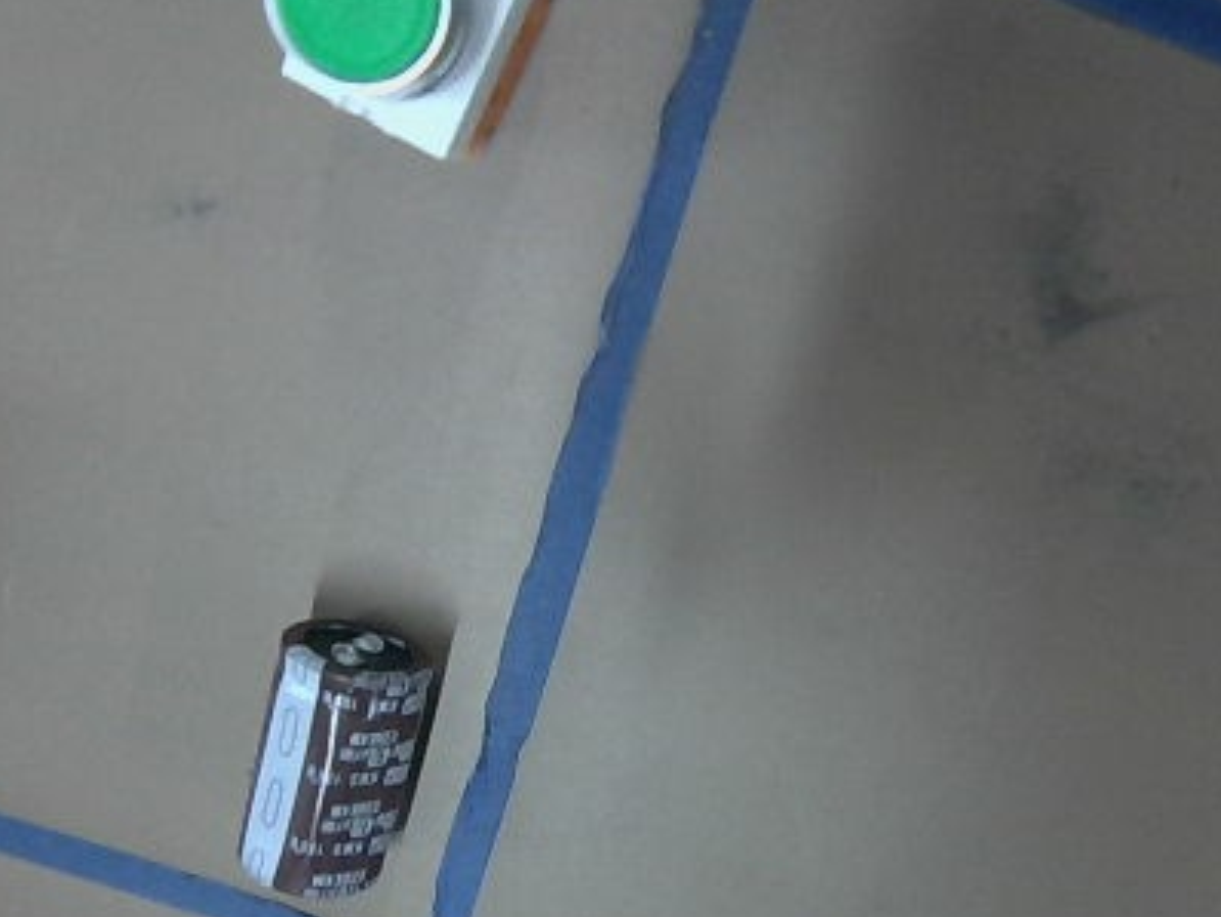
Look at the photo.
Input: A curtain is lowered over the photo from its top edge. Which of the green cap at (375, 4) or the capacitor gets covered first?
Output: the green cap
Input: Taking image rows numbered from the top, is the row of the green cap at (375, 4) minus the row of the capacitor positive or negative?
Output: negative
